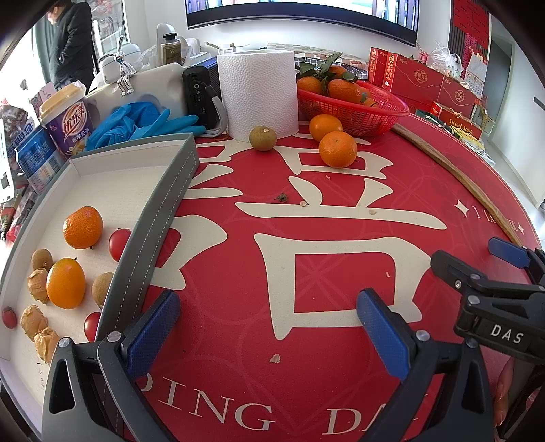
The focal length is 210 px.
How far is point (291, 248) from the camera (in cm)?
13.4
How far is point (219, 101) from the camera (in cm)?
18.4
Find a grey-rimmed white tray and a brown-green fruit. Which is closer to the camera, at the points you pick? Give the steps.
Grey-rimmed white tray: at (160, 211), depth ~ 12.8 cm
Brown-green fruit: at (262, 138), depth ~ 18.3 cm
Depths: 12.8 < 18.3
Closer: grey-rimmed white tray
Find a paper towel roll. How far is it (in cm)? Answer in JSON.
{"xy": [259, 95], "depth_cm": 17.0}
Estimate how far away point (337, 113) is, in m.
0.19
